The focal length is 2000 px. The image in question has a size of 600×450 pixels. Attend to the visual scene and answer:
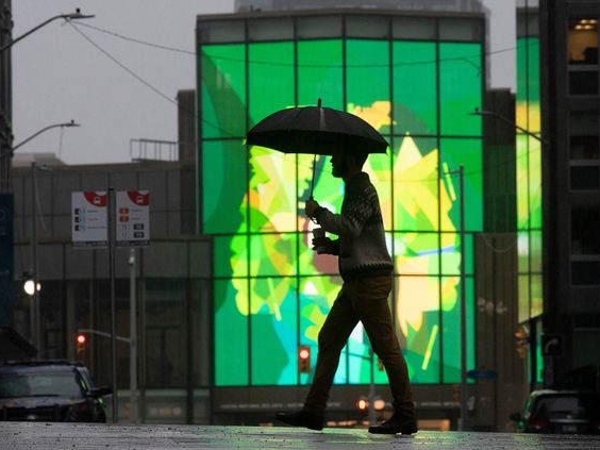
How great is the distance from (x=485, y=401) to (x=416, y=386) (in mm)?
3253

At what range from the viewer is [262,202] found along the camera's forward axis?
72647 mm

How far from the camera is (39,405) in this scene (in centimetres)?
2891

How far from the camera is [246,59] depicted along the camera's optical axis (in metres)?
73.0

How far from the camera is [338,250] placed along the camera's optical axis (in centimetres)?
1393

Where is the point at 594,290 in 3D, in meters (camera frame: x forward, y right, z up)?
(62.36, 9.17, -2.06)

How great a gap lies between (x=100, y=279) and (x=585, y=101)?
2193 cm

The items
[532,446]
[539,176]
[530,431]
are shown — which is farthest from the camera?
[539,176]

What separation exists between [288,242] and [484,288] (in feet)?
24.6

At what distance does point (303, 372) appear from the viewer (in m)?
65.0

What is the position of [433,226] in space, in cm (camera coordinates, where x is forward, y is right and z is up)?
(7257, 484, -4)

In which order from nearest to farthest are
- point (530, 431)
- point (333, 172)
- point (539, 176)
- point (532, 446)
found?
point (532, 446), point (333, 172), point (530, 431), point (539, 176)

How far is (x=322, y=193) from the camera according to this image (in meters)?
71.6

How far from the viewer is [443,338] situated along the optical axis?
71.6 metres

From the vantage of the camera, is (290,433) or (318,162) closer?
(290,433)

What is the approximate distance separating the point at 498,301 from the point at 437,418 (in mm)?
4976

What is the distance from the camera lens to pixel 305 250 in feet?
235

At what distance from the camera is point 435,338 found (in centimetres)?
7145

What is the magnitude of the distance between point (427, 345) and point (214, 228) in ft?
29.3

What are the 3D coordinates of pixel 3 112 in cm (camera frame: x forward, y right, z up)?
(6694, -988, 376)

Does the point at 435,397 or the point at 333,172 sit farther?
the point at 435,397

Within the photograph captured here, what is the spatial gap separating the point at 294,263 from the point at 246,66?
7.43 metres
